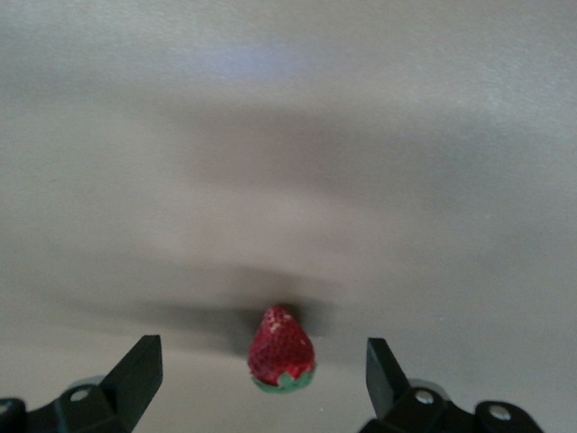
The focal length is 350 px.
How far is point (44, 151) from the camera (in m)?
0.140
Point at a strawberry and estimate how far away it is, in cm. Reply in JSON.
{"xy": [281, 352], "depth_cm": 14.8}
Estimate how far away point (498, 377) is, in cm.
18.8
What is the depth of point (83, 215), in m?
0.149
